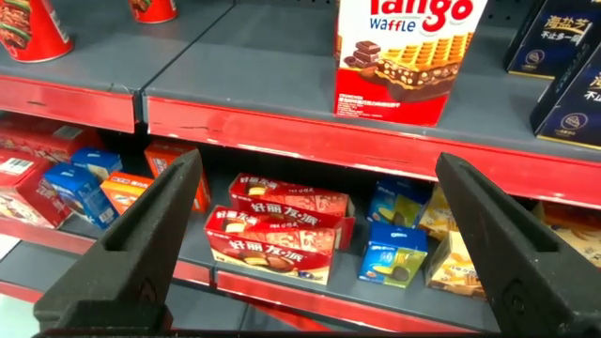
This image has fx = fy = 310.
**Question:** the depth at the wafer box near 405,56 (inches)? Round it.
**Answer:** Somewhere near 10 inches.

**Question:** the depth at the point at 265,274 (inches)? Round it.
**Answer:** Somewhere near 24 inches.

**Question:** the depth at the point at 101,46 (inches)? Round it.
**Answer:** Somewhere near 15 inches.

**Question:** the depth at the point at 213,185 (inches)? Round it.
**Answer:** Somewhere near 30 inches.

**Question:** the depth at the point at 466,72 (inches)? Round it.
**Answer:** Somewhere near 14 inches.

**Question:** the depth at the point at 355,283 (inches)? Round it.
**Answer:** Somewhere near 25 inches.

